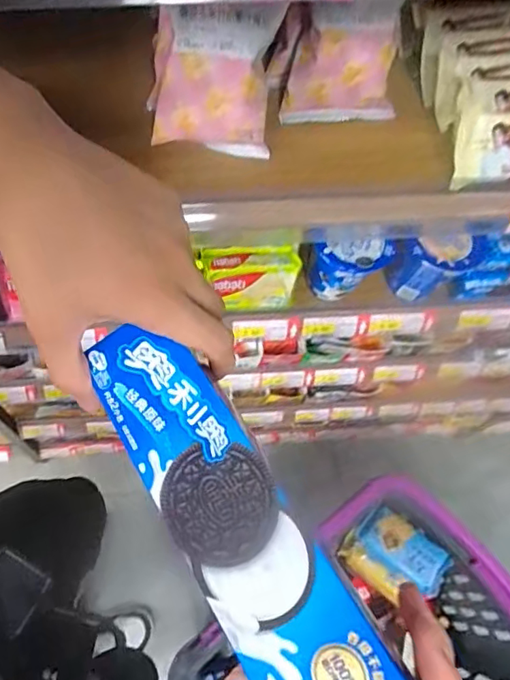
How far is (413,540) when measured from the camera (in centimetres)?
108.2

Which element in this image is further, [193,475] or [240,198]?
[240,198]

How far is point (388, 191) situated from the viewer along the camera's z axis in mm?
509

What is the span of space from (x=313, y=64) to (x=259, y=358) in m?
0.481

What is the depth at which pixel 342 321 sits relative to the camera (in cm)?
73.8

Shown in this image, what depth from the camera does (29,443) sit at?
1.264 meters

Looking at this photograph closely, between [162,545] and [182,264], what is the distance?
1.266m

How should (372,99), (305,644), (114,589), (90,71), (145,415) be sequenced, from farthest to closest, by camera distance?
(114,589), (372,99), (90,71), (145,415), (305,644)

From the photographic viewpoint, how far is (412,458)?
1584 mm

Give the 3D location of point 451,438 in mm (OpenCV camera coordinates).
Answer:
(526, 261, 1570)

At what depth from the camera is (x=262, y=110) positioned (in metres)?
0.458

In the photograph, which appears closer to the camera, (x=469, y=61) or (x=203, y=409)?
(x=203, y=409)

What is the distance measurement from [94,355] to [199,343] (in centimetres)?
5.7

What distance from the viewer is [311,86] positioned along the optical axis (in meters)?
0.496

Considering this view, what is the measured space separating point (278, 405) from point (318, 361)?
271 millimetres

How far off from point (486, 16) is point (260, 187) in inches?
12.14

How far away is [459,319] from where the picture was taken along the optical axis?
0.785 metres

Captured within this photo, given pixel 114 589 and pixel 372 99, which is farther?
pixel 114 589

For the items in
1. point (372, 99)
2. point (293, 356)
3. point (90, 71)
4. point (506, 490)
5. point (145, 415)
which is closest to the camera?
point (145, 415)

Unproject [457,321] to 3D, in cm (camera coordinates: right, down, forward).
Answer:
(27.9, -3.2, 78.9)

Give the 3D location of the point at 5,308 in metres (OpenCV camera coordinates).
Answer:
(-0.328, -0.042, 0.625)

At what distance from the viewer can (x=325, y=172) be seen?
1.666ft

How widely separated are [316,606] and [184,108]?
15.71 inches
